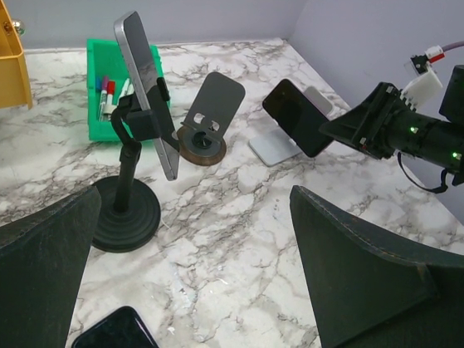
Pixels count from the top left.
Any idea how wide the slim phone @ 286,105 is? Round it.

7 cm

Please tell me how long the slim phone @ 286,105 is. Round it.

14 cm

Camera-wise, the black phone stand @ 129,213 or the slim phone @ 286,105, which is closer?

the black phone stand

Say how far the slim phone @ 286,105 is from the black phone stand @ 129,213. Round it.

34 cm

